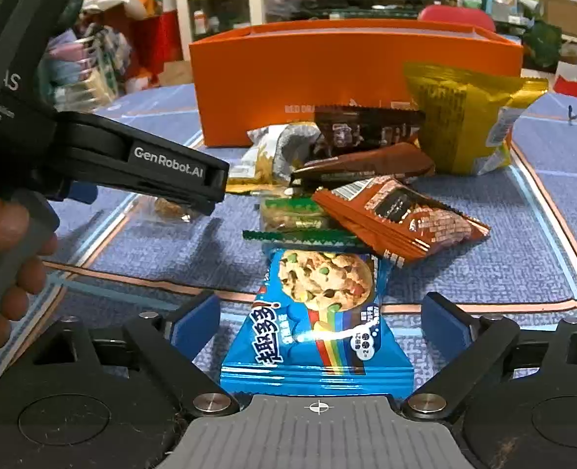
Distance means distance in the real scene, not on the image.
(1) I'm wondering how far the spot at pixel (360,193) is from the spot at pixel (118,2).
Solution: About 168.4 centimetres
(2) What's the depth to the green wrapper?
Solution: About 18.8 centimetres
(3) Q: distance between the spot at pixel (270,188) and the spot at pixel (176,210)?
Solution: About 7.0 centimetres
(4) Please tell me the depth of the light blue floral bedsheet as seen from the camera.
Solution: I can't spot any light blue floral bedsheet.
